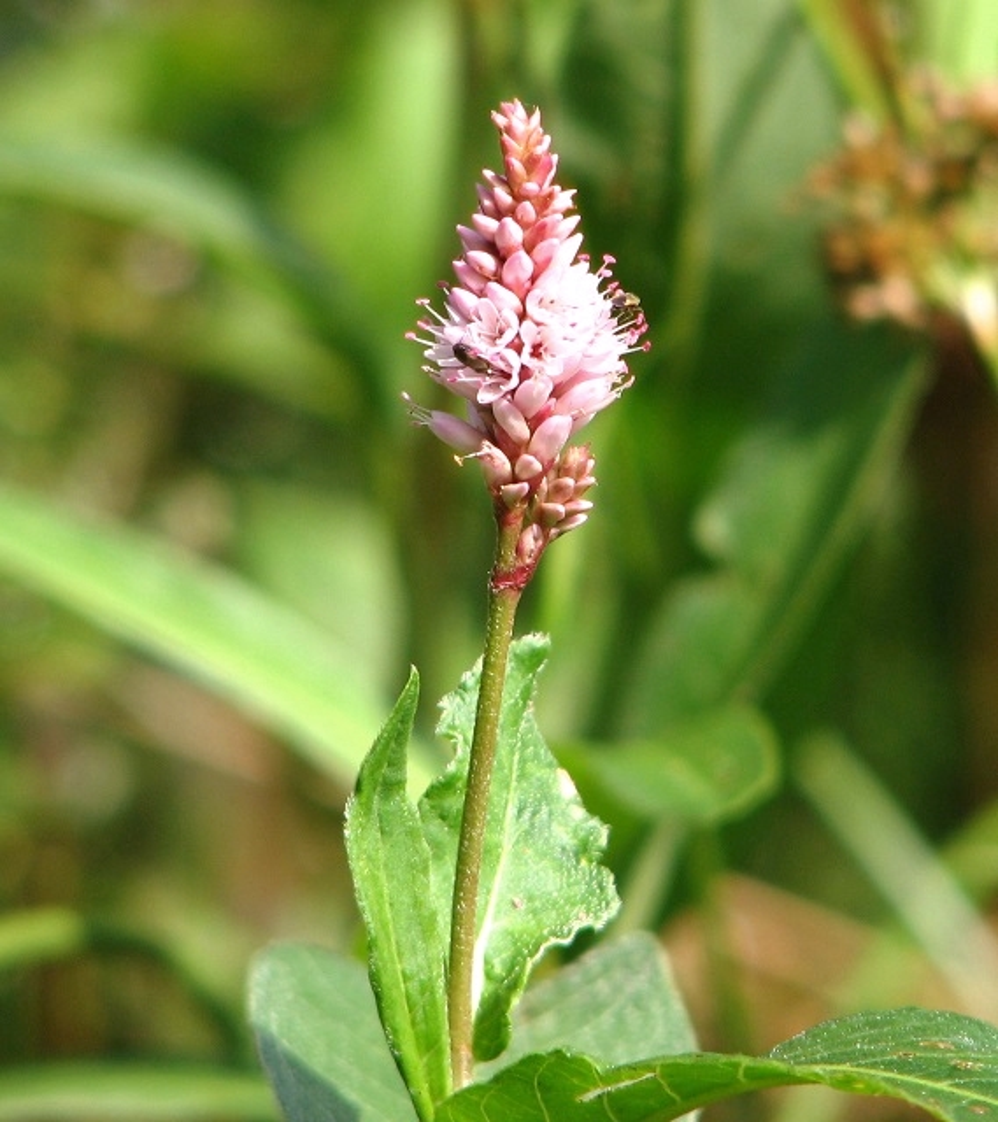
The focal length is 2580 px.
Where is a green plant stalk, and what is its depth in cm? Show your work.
Pixel: (479, 795)
Edge pixels: (458, 1089), (511, 511)
Span in pixels = √((511 − 458)² + (1089 − 511)²) = 580 px
Real span ≈ 5.0 cm
Depth = focal length × real span / span in pixels = 2580 × 5.0 / 580 = 22.2 cm
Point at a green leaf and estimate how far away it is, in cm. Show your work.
Pixel: (402, 910)
Edge pixels: (413, 672), (427, 1117)
Span in pixels = √((427 − 413)² + (1117 − 672)²) = 445 px
Real span ≈ 3.9 cm
Depth = focal length × real span / span in pixels = 2580 × 3.9 / 445 = 22.6 cm
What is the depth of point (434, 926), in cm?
23.0
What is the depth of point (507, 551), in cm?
22.0
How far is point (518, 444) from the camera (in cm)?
22.5
